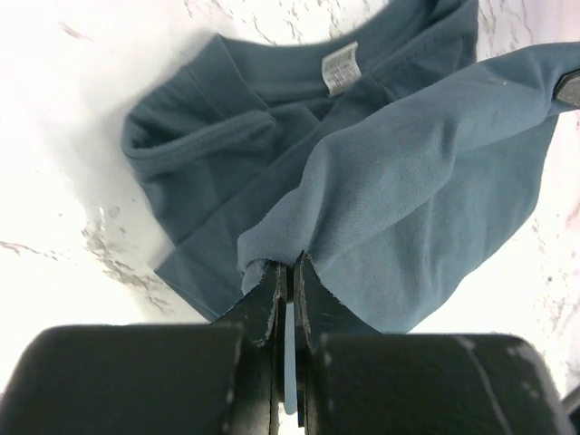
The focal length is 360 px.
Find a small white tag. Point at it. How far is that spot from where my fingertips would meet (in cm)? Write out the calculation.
Where the fingertips would meet: pixel (291, 263), depth ~ 14.9 cm
Small white tag: pixel (341, 72), depth ~ 23.6 cm
Forward = object depth - fingertip depth = 23.6 - 14.9 = 8.7 cm
Right of the fingertips ~ 3.2 cm
Down from the fingertips ~ -11.7 cm
Straight-line distance = sqrt(forward**2 + right**2 + down**2) = sqrt(8.7**2 + 3.2**2 + (-11.7)**2) = 14.9 cm
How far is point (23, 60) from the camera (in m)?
0.16
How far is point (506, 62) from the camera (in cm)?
18.3
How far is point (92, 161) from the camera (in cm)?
18.6
